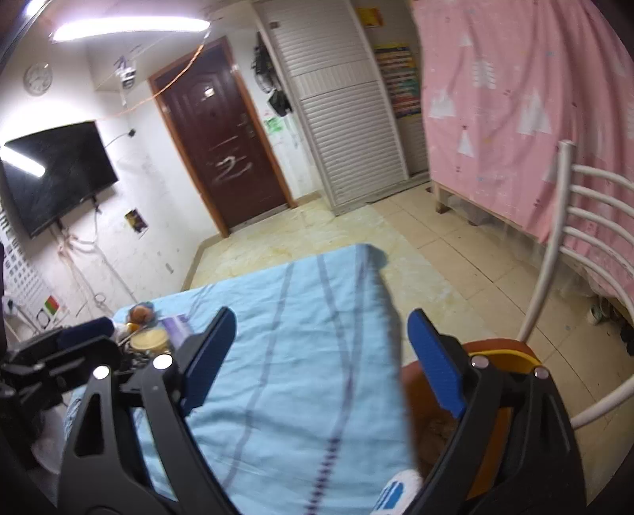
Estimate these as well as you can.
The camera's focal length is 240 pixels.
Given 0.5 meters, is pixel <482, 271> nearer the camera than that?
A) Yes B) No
B) No
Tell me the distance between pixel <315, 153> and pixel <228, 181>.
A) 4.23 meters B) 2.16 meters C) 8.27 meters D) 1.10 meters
D) 1.10 meters
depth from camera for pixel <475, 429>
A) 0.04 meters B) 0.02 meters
A) 0.04 meters
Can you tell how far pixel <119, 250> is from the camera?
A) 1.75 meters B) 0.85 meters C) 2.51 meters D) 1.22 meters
D) 1.22 meters
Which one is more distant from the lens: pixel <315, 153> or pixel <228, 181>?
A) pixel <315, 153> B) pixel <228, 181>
B) pixel <228, 181>
